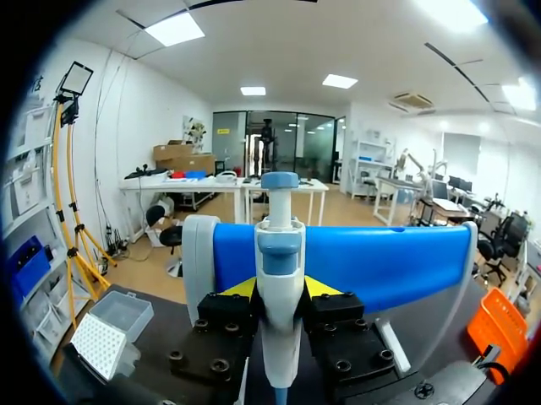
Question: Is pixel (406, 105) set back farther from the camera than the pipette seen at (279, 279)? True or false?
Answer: True

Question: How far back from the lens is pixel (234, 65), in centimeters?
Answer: 232.0 centimeters

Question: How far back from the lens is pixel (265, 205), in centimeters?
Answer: 334.8 centimeters

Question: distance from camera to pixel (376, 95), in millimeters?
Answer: 2997 millimeters

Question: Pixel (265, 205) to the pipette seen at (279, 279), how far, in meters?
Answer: 3.282 meters

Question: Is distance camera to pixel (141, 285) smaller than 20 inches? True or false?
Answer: False

